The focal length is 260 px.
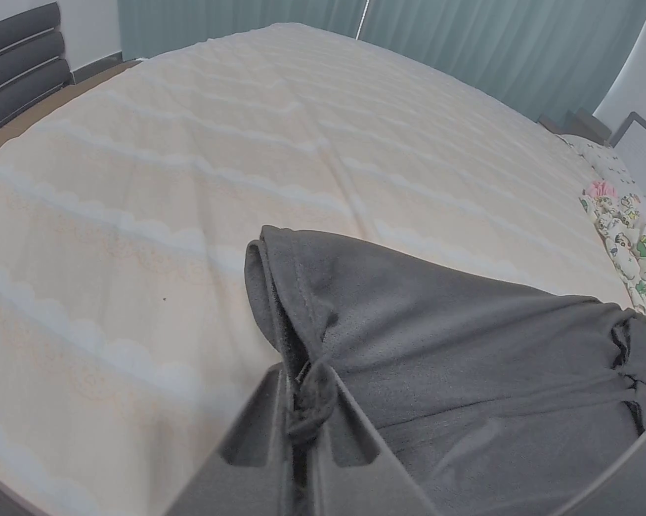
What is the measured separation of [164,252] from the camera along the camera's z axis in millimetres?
138

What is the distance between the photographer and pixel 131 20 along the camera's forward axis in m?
1.01

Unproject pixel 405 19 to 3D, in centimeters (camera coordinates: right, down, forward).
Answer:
(48.2, -126.2, 101.2)

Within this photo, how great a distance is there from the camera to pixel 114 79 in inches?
9.34

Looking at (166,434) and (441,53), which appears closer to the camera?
(166,434)

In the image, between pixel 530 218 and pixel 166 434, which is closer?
pixel 166 434

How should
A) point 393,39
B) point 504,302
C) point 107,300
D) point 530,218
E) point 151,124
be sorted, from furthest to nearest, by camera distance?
point 393,39, point 530,218, point 151,124, point 504,302, point 107,300

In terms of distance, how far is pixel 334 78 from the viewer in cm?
41.4

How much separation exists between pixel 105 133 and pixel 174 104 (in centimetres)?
9.0

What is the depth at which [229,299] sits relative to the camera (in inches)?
5.33

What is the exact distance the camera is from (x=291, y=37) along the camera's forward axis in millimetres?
630

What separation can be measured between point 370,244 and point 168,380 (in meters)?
0.14

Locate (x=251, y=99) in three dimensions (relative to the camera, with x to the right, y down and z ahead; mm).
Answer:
(-88, -200, 279)

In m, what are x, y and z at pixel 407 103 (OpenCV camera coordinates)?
(0.165, -0.288, 0.428)

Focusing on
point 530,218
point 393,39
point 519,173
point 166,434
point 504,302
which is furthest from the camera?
point 393,39

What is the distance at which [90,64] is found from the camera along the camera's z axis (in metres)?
0.96

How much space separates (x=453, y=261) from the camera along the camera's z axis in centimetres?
20.7

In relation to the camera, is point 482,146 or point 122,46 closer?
point 482,146

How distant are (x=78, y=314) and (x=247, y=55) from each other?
0.52 meters

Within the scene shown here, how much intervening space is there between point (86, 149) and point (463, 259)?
35.1cm

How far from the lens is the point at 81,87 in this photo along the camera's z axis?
0.92 meters

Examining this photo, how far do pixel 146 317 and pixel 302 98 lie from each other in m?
0.33

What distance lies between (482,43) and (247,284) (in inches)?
69.72
